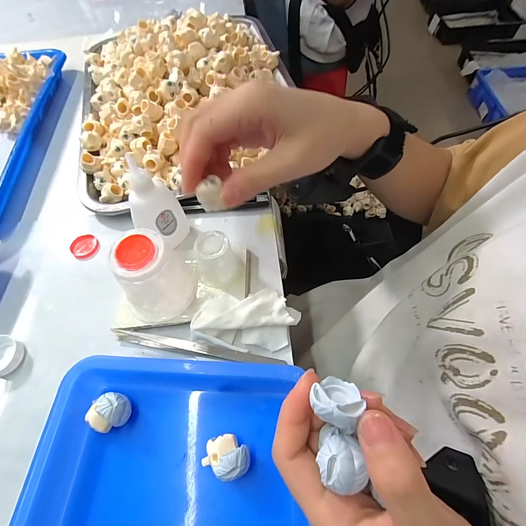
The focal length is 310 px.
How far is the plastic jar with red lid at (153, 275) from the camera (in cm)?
23.8
